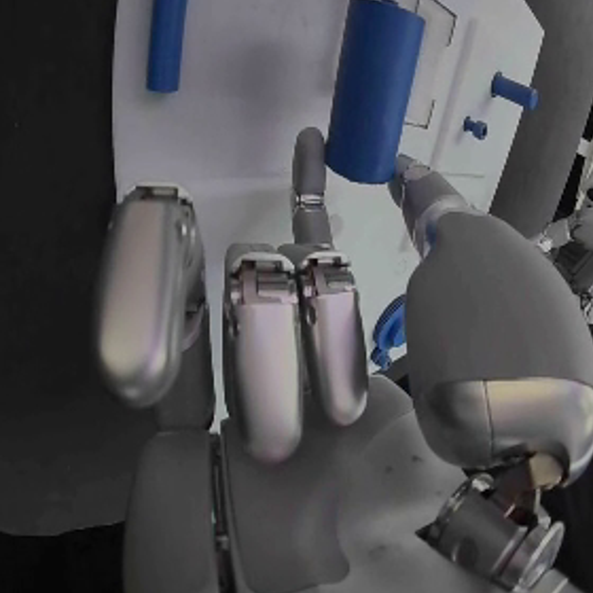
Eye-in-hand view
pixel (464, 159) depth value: 21.6 cm
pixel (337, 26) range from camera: 12.2 cm
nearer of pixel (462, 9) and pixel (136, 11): pixel (136, 11)
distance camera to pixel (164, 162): 13.0 cm
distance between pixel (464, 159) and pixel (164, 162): 24.4 cm
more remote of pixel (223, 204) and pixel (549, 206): pixel (549, 206)
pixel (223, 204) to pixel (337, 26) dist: 10.2 cm
